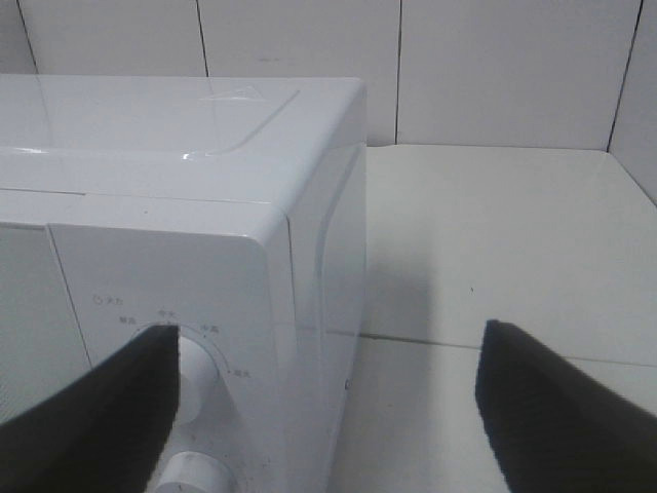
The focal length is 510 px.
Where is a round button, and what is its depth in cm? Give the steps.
Pixel: (190, 471)
Edge pixels: (163, 472), (230, 472)
Apparent span = 230 - 163 = 67 px
True span: about 3.2 cm
Depth = focal length * true span / apparent span = 510 * 3.2 / 67 = 24.4 cm
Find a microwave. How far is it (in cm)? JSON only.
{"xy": [192, 204], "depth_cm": 22.4}
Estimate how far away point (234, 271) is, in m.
0.205
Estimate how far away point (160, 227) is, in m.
0.206
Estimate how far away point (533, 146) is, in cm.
93.4
